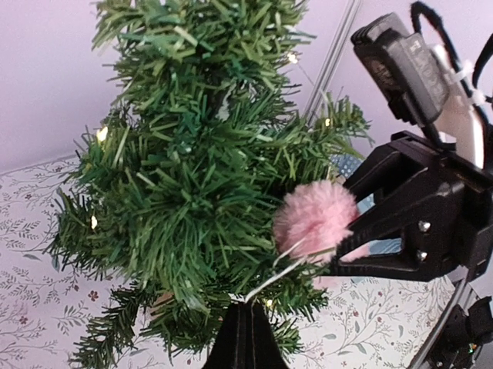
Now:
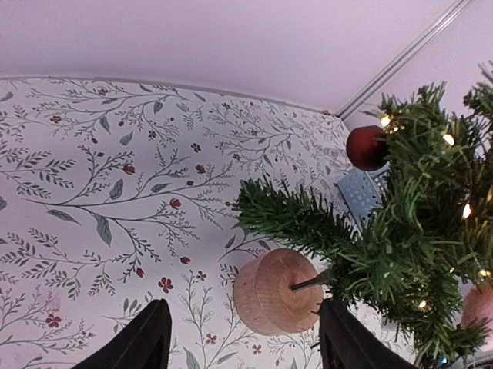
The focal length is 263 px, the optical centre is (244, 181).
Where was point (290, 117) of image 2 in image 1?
hidden
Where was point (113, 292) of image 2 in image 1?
[59, 301]
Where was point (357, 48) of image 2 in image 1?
hidden
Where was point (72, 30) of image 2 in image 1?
[26, 133]
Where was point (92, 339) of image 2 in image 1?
[44, 331]
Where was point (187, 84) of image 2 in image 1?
hidden
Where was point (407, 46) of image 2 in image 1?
[339, 25]
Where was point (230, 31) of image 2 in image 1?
hidden
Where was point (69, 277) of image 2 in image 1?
[34, 293]
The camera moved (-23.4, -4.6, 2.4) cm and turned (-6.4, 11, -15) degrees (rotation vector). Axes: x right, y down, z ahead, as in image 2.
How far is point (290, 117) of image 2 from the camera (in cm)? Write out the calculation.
In image 1: hidden, so can't triangulate
Depth by eye ≈ 62.2 cm
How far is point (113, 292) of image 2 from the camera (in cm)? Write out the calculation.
In image 1: (59, 301)
Lens distortion: too large to triangulate
Depth by eye ≈ 22.7 cm
